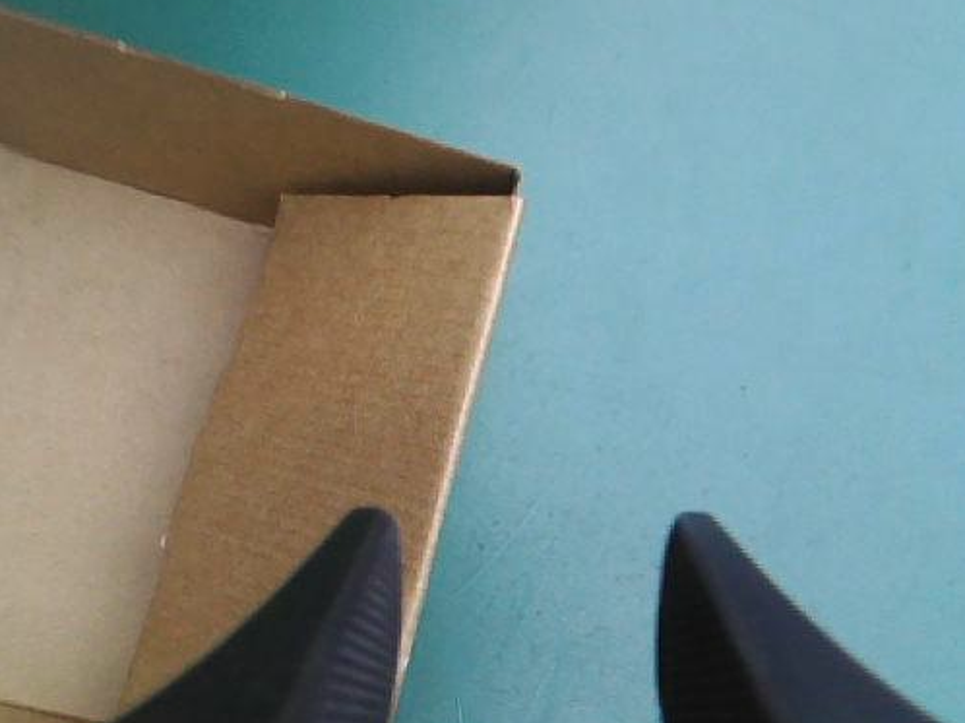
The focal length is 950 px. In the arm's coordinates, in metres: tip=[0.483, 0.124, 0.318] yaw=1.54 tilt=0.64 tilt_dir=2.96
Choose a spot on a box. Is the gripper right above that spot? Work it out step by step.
Box: at (349, 367)
Spot straight below the gripper: (442, 587)
Gap right in the image ≈ -0.034 m
Gap up in the image ≈ 0.061 m
Image right, in the arm's axes = (cos(yaw), sin(yaw)) = (cos(1.54), sin(1.54)) = (0.031, 1.000)
Image up, in the arm's axes = (-sin(yaw), cos(yaw)) = (-1.000, 0.031)
Move = gap right × image right + gap up × image up = -0.034 × (0.031, 1.000) + 0.061 × (-1.000, 0.031) = (-0.062, -0.032) m
New position = tip + move = (0.483, 0.124) + (-0.062, -0.032) = (0.421, 0.092) m
Distance to move = √((-0.062)² + (-0.032)²) = 0.070 m
Lined up (within 0.02 m)? 0.070 ≥ 0.02, so no
